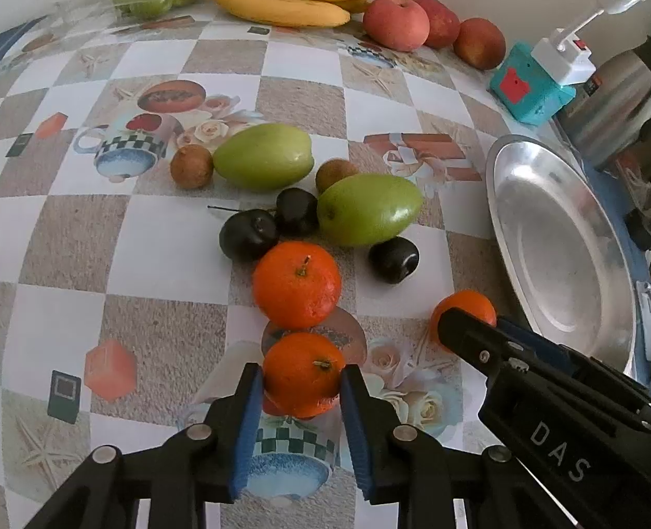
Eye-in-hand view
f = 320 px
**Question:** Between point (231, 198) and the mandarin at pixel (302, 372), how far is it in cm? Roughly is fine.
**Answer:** 11

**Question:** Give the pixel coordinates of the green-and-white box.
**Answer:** no green-and-white box in this image

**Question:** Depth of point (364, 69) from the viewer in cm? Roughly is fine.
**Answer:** 26

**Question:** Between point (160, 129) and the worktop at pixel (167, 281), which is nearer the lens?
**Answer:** worktop at pixel (167, 281)

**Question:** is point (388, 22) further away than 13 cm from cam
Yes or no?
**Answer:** yes

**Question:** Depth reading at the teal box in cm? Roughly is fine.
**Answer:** 28

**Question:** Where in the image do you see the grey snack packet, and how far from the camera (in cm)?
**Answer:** not in this picture

